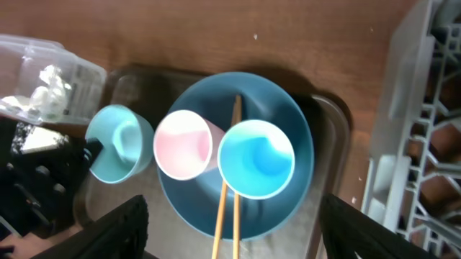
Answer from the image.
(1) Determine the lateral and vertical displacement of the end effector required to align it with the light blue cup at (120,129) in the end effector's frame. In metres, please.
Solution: The sideways and vertical offset from the gripper's axis to the light blue cup at (120,129) is 0.190 metres left and 0.099 metres down.
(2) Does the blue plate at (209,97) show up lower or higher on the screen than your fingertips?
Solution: In the photo, the blue plate at (209,97) appears higher than the fingertips.
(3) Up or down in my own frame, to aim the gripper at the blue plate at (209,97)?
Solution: In gripper coordinates, pointing straight at the blue plate at (209,97) requires the gripper to move down.
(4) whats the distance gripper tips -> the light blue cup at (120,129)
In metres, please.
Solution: Measured from the fingertips, the light blue cup at (120,129) is 0.365 metres away.
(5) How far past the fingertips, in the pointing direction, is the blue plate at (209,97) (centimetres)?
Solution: Ignoring sideways offset, the blue plate at (209,97) is ahead of the fingertips along the gripper's pointing direction by 24.3 centimetres.
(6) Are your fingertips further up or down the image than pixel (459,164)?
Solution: In the image, the fingertips appear further down.
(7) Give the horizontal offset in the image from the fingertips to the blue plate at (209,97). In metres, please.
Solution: Laterally, the blue plate at (209,97) lies away from the gripper tips by 0.028 metres left.
